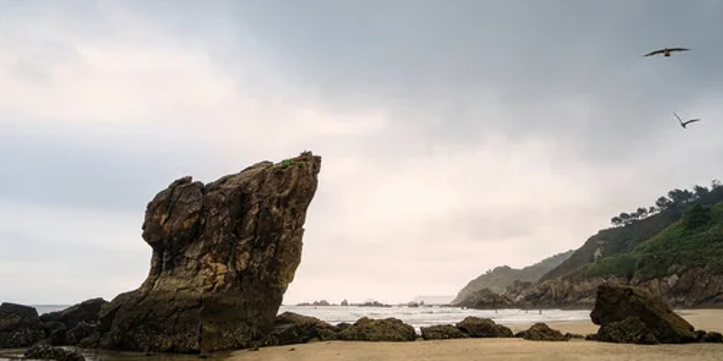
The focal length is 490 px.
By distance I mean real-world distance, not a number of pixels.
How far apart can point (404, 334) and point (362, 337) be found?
92.7 inches

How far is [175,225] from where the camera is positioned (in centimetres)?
2877

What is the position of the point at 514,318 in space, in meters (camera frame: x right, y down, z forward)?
(19.52, 17.70, 61.27)

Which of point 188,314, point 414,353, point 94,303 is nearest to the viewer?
point 414,353

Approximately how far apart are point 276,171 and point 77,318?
64.0ft

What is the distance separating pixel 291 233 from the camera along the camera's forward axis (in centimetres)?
2929

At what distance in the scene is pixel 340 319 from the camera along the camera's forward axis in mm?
76129

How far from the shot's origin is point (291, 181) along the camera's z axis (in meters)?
28.9

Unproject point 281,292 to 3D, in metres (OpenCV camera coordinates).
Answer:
(-4.76, 6.70, 29.27)

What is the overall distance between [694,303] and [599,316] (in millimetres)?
60248

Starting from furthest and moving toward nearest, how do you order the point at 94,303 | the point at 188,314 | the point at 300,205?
the point at 94,303 > the point at 300,205 > the point at 188,314

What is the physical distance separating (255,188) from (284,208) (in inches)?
80.3

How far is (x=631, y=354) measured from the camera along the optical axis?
17.2 meters

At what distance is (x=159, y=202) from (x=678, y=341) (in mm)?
28582

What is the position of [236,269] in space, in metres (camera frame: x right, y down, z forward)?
(-6.82, 4.88, 27.00)

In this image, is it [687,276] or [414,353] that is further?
[687,276]

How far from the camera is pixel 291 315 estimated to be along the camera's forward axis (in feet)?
107

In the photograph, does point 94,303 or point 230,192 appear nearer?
point 230,192

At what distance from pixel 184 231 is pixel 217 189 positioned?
3010 mm

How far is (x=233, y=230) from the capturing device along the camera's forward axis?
28.2 m

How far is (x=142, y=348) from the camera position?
25.2 m

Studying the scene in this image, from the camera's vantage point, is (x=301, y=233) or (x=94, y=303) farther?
(x=94, y=303)

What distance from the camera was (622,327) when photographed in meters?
22.7
